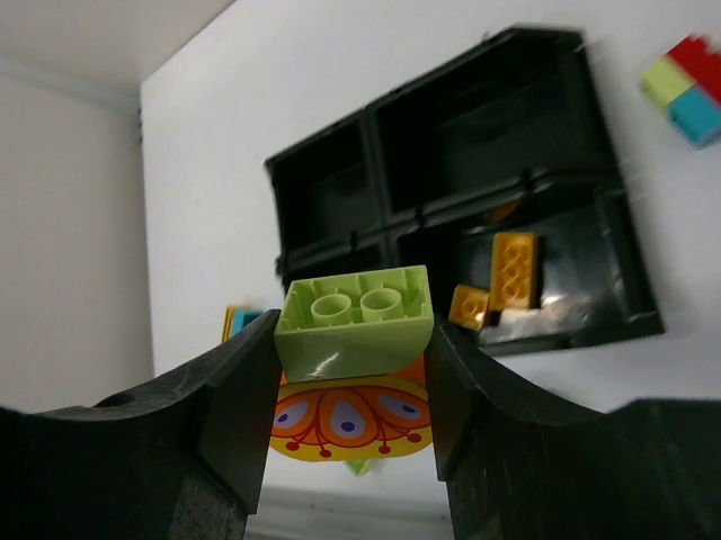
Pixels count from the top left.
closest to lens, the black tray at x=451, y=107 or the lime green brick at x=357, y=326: lime green brick
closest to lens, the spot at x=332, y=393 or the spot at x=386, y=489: spot at x=332, y=393
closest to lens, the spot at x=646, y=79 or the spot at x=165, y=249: spot at x=646, y=79
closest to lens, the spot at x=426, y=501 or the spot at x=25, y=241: spot at x=426, y=501
